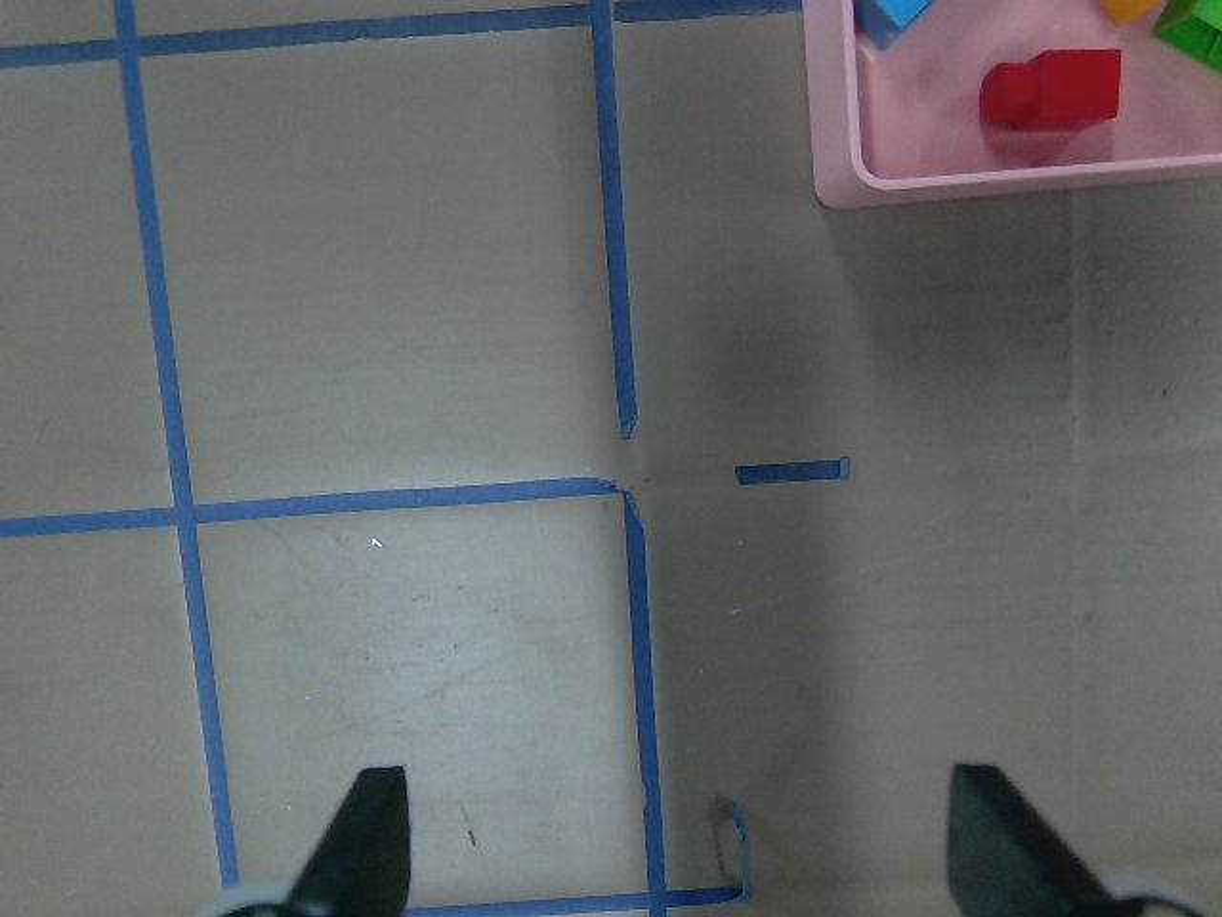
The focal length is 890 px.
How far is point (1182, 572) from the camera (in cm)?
49.7
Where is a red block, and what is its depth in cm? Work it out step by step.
Location: (1062, 90)
Opposite edges: (1050, 50), (1050, 128)
Apparent size = 128 - 50 = 78 px
Actual size: about 3.6 cm
Distance from the camera = focal length * actual size / apparent size = 890 * 3.6 / 78 = 41.1 cm
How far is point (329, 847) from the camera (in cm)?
11.8
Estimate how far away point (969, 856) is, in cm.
13.1
